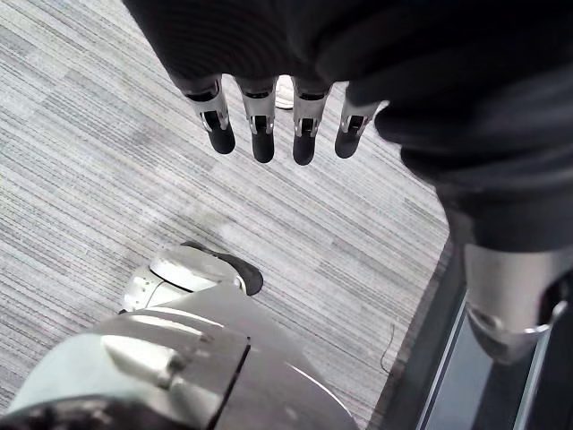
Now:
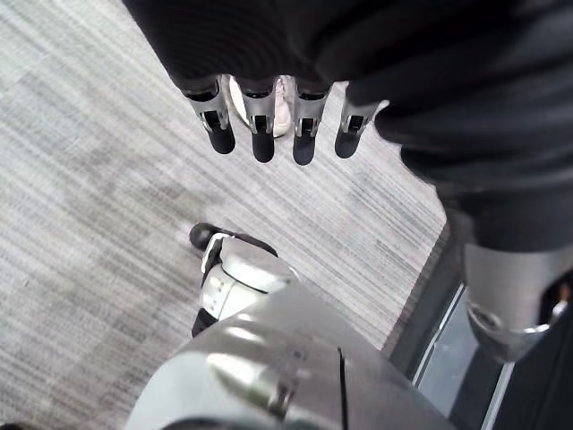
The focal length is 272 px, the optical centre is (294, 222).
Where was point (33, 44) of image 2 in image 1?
[73, 44]
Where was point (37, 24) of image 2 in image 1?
[74, 26]
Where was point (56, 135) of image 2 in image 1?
[101, 121]
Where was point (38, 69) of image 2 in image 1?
[79, 65]
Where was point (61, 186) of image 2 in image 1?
[109, 166]
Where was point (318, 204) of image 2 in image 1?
[341, 167]
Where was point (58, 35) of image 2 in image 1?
[94, 34]
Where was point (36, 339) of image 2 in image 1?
[99, 302]
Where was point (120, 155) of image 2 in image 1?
[157, 135]
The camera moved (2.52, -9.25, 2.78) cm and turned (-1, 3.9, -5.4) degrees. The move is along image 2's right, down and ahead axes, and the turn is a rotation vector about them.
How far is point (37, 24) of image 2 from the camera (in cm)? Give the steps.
Match in image 1: (74, 26)
Lens distortion: too large to triangulate
Estimated depth ≈ 49.9 cm
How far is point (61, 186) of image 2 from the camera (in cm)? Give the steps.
Match in image 1: (109, 166)
Lens distortion: small
With the camera's turn undone = (109, 166) rotated by (1, -3.9, 5.4) degrees = (86, 139)
Parallax in y = 139 - 186 = -47 px
Pixels from centre = 139 - 222 = -83 px
Depth = (focal length * move down - pixels from centre * move ahead) / parallax = (272 * (-9.25) - (-83) * 2.78) / (-47) = (-2516 - (-230.74)) / (-47) = -2285.26 / (-47) = 48.6 cm
